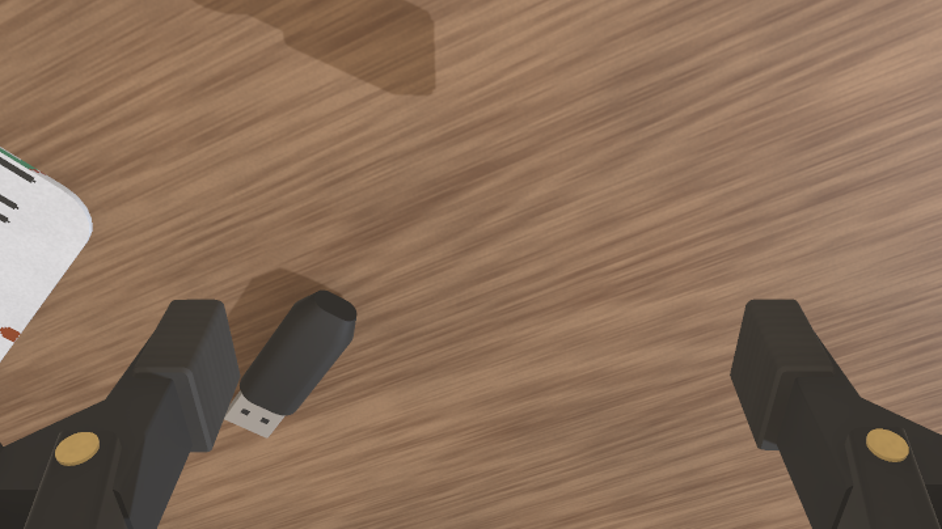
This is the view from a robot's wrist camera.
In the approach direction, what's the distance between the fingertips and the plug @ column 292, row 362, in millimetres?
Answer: about 40 millimetres
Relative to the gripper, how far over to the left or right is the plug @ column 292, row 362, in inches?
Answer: left 2 inches
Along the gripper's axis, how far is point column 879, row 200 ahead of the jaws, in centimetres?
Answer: about 5 centimetres
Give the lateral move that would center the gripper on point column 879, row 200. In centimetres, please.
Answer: right 8 centimetres
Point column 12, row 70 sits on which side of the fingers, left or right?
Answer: left
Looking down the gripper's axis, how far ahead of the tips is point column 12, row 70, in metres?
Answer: about 0.05 metres
